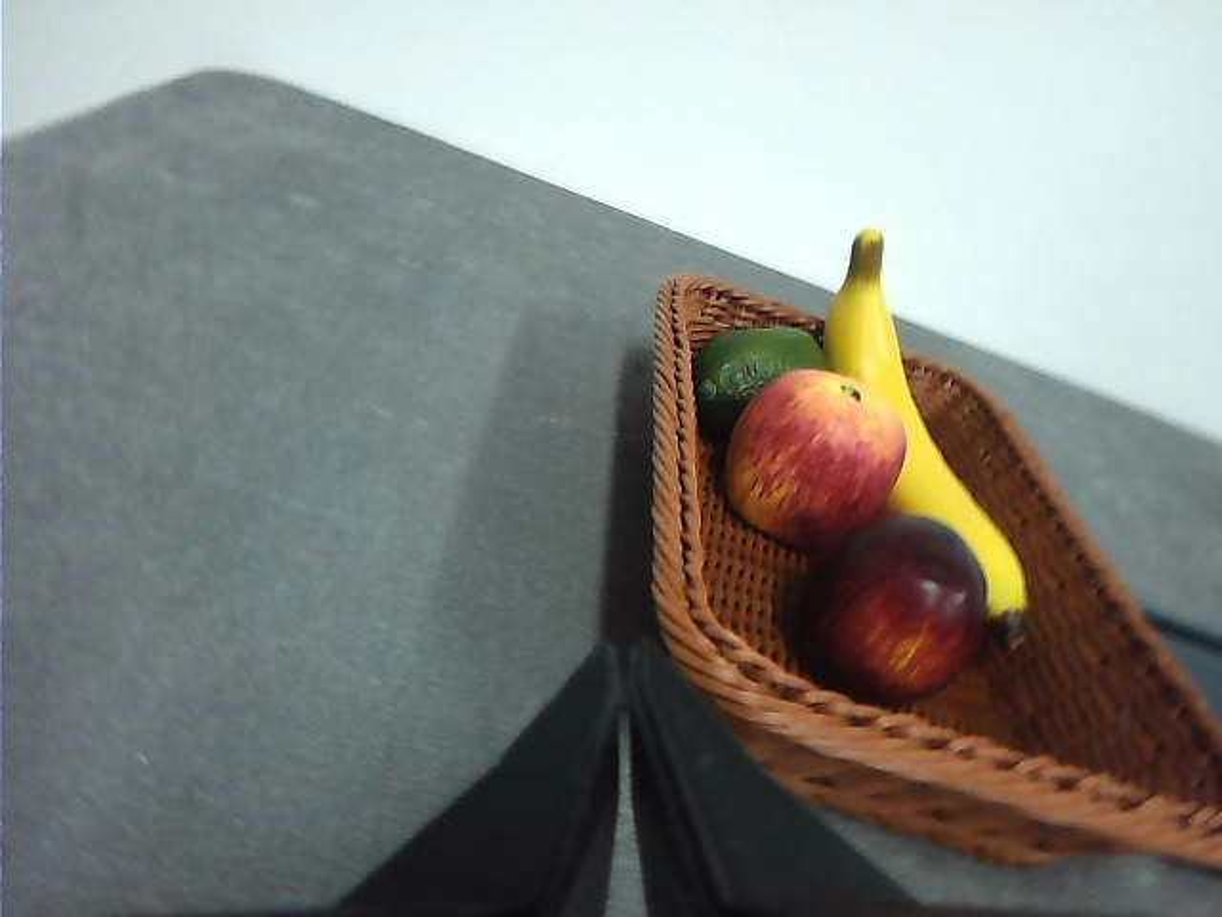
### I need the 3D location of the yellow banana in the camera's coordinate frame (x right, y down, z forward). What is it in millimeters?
(115, -62, 425)

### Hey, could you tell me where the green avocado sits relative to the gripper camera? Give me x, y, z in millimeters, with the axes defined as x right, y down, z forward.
(56, -47, 400)

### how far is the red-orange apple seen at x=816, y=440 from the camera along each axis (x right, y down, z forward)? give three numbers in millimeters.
(74, -7, 337)

